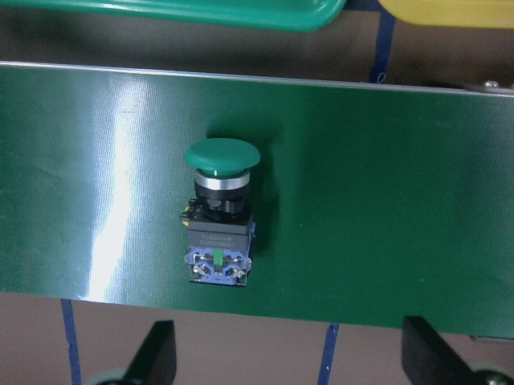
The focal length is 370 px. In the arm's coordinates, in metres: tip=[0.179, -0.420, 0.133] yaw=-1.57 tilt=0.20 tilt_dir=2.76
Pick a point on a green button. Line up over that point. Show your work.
Green button: pixel (220, 156)
Going straight down, the gripper lands at: (286, 252)
Error right in the image ≈ -0.033 m
Error up in the image ≈ 0.065 m
Image right, in the arm's axes = (cos(yaw), sin(yaw)) = (cos(-1.57), sin(-1.57)) = (0.001, -1.000)
Image up, in the arm's axes = (-sin(yaw), cos(yaw)) = (1.000, 0.001)
Move = error right × image right + error up × image up = -0.033 × (0.001, -1.000) + 0.065 × (1.000, 0.001) = (0.065, 0.033) m
New position = tip + move = (0.179, -0.420) + (0.065, 0.033) = (0.244, -0.387) m
Distance to move = √(0.065² + 0.033²) = 0.073 m
Lined up before the move (within 0.02 m)? 0.073 ≥ 0.02, so no
